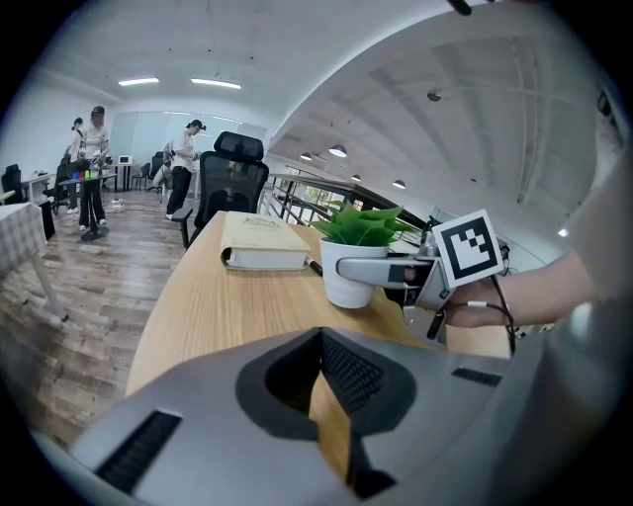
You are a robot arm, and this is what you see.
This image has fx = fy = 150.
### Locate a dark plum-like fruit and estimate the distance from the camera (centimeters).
I don't see the dark plum-like fruit anywhere in the frame.

